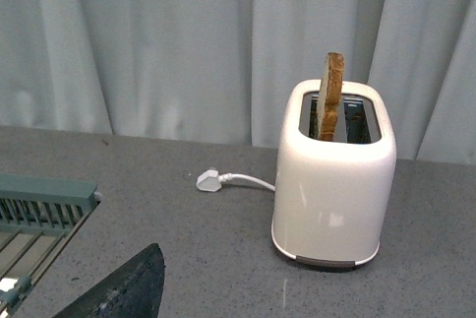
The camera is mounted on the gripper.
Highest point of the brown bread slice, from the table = 238 millimetres
